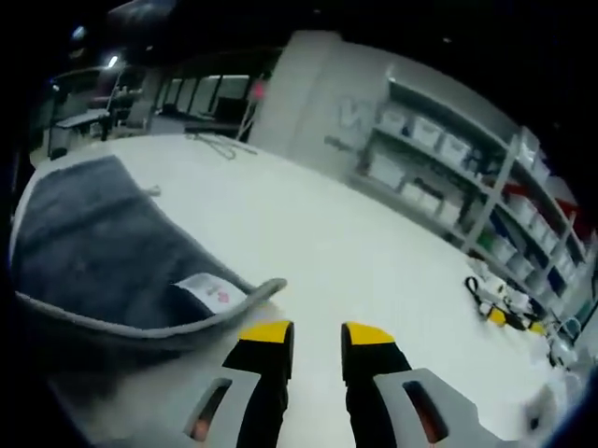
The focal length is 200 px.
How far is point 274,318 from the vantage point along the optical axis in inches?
7.42

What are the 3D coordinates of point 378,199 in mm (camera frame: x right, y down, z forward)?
(846, -417, 2361)

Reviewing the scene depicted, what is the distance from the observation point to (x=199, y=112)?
136.42 inches

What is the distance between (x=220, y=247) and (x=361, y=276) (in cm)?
21.8

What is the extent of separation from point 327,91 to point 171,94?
5.103m

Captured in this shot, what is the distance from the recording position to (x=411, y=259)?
448 mm

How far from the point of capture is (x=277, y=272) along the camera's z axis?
254 mm

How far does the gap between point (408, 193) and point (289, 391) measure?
7.325 ft

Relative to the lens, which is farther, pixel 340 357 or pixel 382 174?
pixel 382 174

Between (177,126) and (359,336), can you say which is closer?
(359,336)

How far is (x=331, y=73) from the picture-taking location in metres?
2.079

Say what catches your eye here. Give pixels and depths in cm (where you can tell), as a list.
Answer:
- grey towel [89, 261]
- white table [308, 252]: 31.9 cm

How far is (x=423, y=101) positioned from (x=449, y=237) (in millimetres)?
1696

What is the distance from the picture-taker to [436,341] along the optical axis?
223mm

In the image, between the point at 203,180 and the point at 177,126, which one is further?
the point at 177,126

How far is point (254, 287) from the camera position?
0.692 feet

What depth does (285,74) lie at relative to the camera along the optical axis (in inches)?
83.68

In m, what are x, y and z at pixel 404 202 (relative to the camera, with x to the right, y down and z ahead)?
(0.970, -0.320, 1.901)
